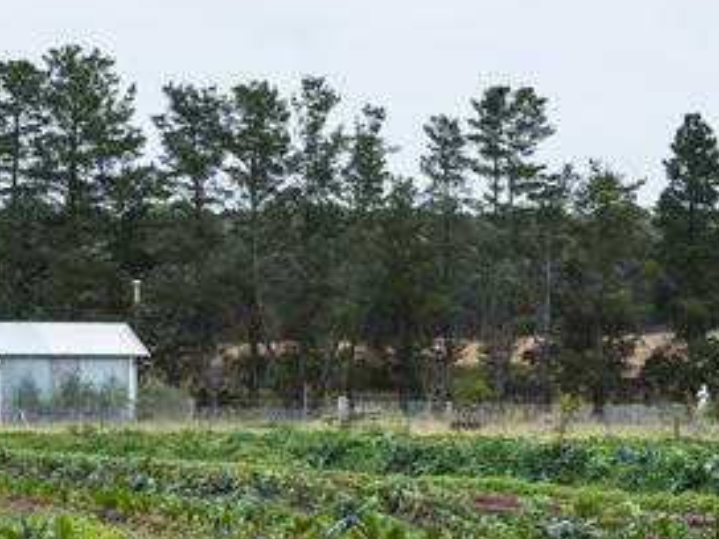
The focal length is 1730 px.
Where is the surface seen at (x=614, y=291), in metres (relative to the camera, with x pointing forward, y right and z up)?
(67.95, 9.89, -0.87)

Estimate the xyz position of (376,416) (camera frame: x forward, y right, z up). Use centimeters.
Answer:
(5107, 50, -430)

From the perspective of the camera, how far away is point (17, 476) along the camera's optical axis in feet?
79.7

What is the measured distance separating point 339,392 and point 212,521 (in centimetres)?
5299

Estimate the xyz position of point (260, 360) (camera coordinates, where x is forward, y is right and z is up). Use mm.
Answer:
(70405, -4031, -3703)

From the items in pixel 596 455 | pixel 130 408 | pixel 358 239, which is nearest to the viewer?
pixel 596 455

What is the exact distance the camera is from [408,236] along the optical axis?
2718 inches

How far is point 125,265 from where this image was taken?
70.6 metres

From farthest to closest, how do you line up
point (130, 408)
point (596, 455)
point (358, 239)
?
1. point (358, 239)
2. point (130, 408)
3. point (596, 455)

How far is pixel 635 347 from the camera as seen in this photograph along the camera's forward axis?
71.5m

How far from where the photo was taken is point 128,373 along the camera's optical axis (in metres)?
55.4

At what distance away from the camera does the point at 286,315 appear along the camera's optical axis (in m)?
68.7

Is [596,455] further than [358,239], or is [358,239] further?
[358,239]

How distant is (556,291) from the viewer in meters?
69.5

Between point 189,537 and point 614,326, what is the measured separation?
54.7m

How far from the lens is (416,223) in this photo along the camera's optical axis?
2738 inches

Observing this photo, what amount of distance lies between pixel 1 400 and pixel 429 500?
115ft

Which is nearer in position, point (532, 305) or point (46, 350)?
point (46, 350)

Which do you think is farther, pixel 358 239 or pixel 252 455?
pixel 358 239

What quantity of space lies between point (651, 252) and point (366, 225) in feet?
39.1

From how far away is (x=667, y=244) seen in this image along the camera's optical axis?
2809 inches

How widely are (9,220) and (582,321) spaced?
23.1 metres

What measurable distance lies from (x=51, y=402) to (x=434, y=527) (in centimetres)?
3959
